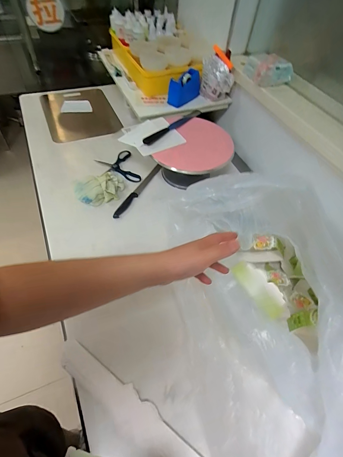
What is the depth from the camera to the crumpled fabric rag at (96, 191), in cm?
86.2
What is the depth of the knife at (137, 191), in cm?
89.8
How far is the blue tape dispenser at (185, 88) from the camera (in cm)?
95.1
